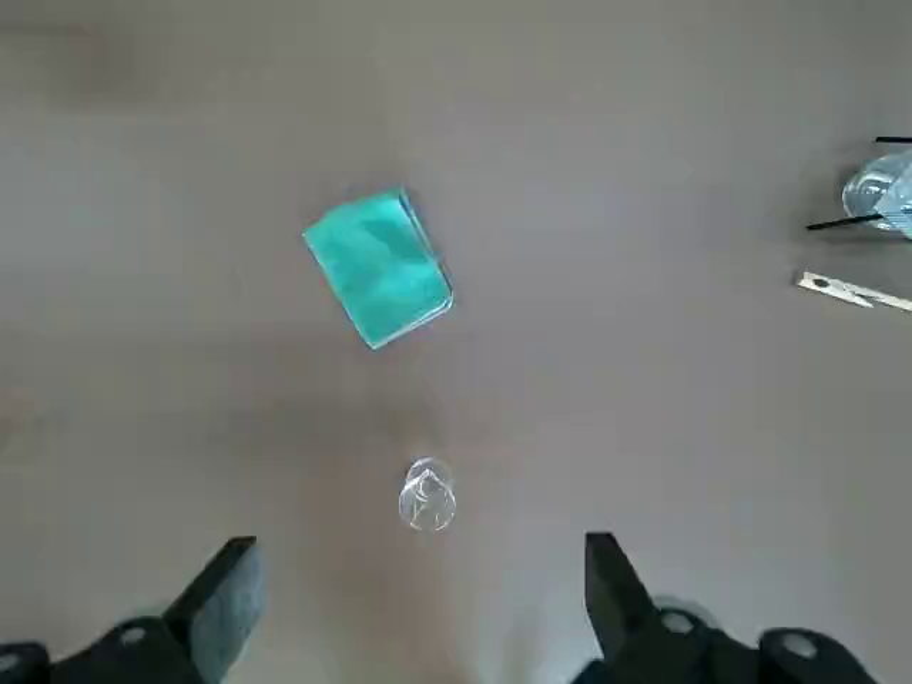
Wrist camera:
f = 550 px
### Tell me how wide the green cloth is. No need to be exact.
Best guess: 115 mm.

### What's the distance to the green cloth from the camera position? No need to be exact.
About 590 mm from the camera.

